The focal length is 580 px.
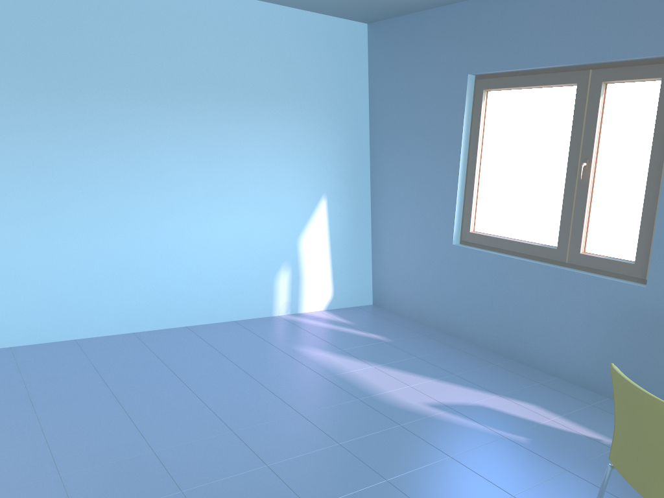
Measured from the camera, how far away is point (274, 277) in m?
4.69

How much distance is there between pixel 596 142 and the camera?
3.50 metres

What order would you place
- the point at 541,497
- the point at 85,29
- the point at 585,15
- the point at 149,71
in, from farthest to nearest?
1. the point at 149,71
2. the point at 85,29
3. the point at 585,15
4. the point at 541,497

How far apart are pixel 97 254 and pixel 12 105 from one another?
1069mm

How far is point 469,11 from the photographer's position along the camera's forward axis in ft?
13.7

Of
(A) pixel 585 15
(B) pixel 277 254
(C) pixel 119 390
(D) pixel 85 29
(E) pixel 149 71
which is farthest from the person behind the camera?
(B) pixel 277 254

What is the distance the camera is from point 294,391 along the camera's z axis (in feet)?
10.8

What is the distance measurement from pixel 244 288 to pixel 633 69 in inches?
120

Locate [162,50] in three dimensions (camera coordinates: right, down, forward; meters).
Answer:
(-1.21, -1.41, 4.09)

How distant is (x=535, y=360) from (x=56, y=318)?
324 cm

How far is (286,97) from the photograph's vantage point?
4685mm

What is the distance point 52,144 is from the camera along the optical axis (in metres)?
3.71

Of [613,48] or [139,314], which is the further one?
[139,314]

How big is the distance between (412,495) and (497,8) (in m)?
3.22

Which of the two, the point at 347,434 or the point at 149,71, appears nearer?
the point at 347,434

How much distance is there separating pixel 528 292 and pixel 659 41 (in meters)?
1.68

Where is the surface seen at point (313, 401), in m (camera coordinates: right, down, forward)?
(-0.10, 0.85, 3.20)

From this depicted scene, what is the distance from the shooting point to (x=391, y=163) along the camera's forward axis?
4953mm

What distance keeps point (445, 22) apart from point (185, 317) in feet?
9.78

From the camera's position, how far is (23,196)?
11.9 feet

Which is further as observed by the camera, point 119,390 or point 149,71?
point 149,71

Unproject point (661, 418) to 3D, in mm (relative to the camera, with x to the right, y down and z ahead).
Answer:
(992, 510, 1730)

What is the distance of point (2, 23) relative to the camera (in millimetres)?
3525
